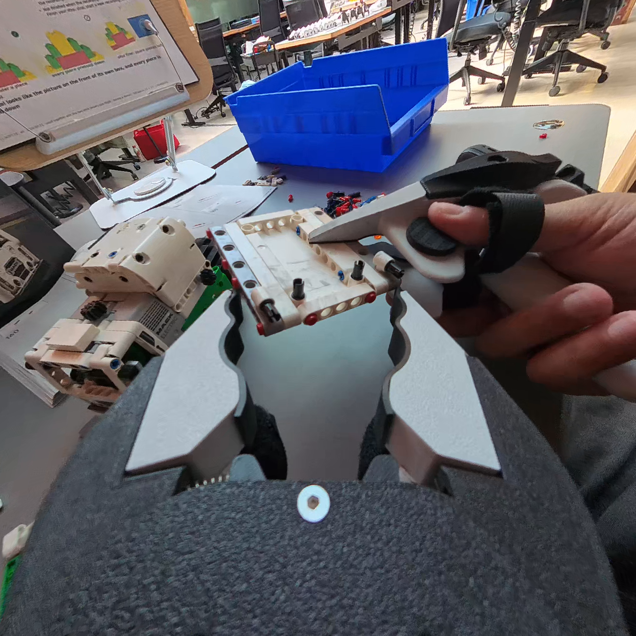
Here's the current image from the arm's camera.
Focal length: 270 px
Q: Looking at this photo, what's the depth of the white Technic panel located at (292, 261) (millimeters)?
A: Looks like 143 mm.
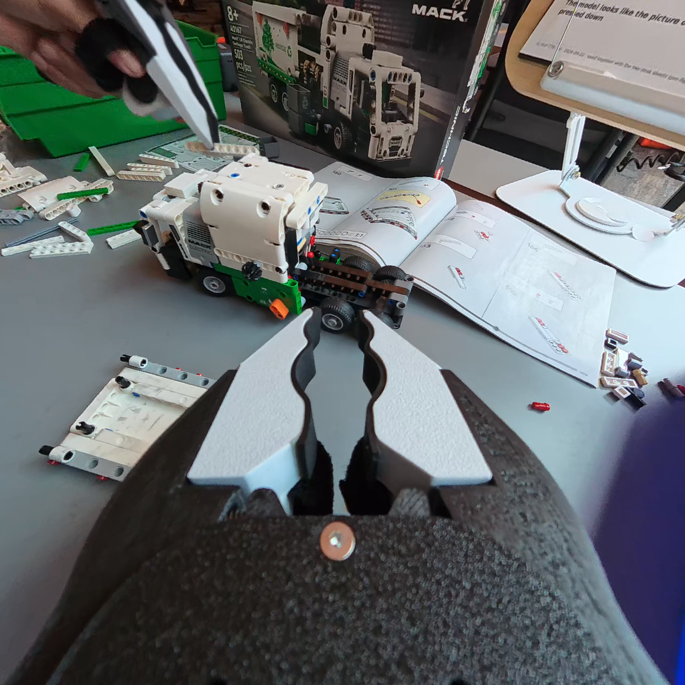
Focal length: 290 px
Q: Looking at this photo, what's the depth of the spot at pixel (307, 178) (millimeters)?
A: Looks like 194 mm.
